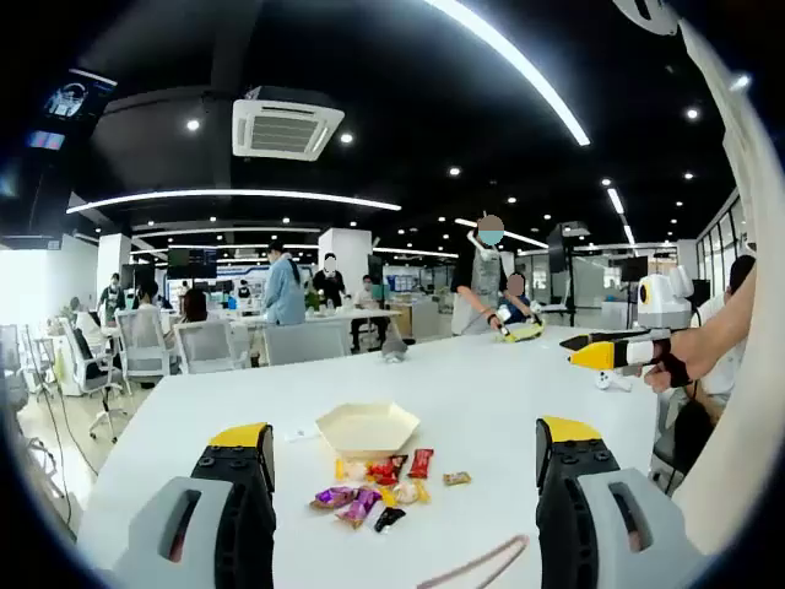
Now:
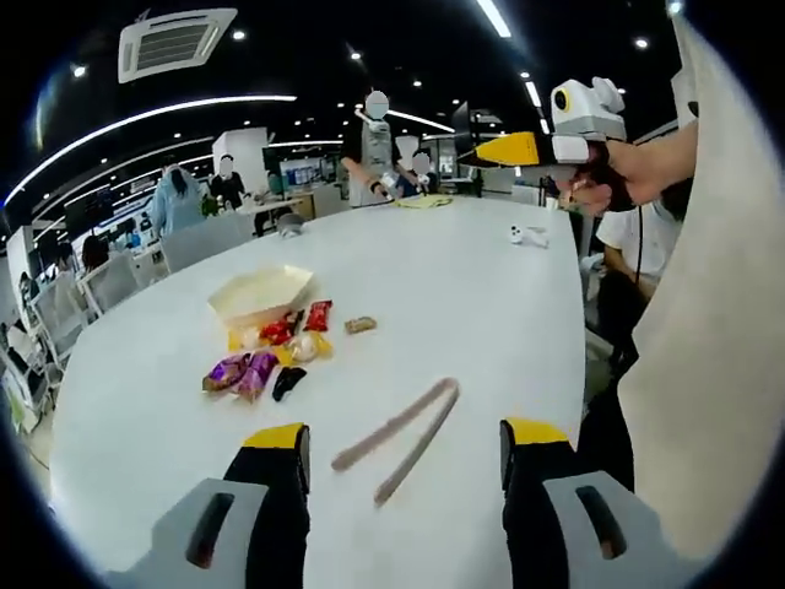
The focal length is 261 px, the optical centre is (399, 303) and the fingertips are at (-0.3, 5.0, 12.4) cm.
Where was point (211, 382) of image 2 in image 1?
[318, 502]
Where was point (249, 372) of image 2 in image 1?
[356, 504]
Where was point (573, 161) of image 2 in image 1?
[640, 362]
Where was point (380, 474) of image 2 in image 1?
out of view
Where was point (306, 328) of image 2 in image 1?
[409, 474]
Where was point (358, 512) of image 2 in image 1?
out of view
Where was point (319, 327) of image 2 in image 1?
[421, 475]
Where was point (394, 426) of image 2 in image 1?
[470, 566]
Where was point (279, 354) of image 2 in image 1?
[383, 494]
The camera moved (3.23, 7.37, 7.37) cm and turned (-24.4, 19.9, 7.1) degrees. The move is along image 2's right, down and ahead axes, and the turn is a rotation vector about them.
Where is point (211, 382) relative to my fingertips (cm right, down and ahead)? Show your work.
Same point in image 1: (318, 502)
Lens distortion: too large to triangulate
Depth by eye ≈ 23.3 cm
Right of the camera ≈ -21.6 cm
Down from the camera ≈ 9.0 cm
Offset = (right, down, depth) − fingertips = (-21.6, 9.0, 23.3) − (-0.3, 5.0, 12.4) = (-21.3, 4.0, 10.9) cm
Between the fingers? no
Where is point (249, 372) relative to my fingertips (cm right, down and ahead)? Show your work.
Same point in image 1: (356, 504)
Lens distortion: too large to triangulate
Depth by eye ≈ 25.4 cm
Right of the camera ≈ -17.0 cm
Down from the camera ≈ 7.8 cm
Offset = (right, down, depth) − fingertips = (-17.0, 7.8, 25.4) − (-0.3, 5.0, 12.4) = (-16.7, 2.8, 13.0) cm
Between the fingers? no
